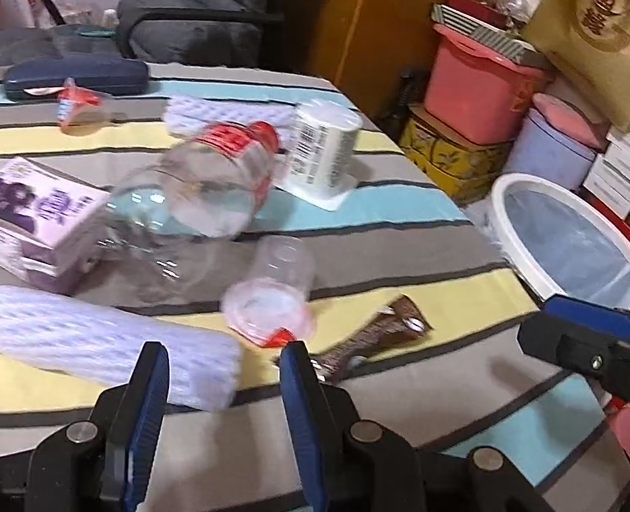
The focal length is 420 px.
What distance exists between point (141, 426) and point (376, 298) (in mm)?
184

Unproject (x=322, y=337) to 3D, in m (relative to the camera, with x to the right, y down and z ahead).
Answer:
(0.004, 0.042, 0.211)

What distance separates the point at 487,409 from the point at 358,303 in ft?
0.321

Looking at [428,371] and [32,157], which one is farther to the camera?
[32,157]

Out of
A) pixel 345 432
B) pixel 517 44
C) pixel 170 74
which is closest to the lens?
pixel 345 432

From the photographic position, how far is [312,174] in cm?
29.1

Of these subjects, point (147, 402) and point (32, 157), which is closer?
point (147, 402)

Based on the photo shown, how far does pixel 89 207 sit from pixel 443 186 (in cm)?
83.0

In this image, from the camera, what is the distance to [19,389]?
0.441 ft

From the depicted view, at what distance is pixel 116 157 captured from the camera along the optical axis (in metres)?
0.271

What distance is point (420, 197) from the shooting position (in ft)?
1.154

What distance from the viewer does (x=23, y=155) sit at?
24.1 centimetres

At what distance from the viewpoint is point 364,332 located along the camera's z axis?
199mm

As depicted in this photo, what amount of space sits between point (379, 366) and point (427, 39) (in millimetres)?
821

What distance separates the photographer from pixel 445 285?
274 mm

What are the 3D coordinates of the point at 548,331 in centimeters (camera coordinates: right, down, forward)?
(9.8, 3.0, 15.0)

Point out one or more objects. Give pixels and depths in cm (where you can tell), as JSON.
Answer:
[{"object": "white foam net sleeve", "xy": [98, 343]}, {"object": "gold bag", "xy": [610, 30]}, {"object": "red label", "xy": [235, 139], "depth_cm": 21.8}, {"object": "dark glasses case", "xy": [75, 77]}, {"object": "white can", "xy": [324, 155], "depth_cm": 28.1}, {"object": "clear plastic cup", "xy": [273, 293]}]

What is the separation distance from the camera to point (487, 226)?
359 millimetres
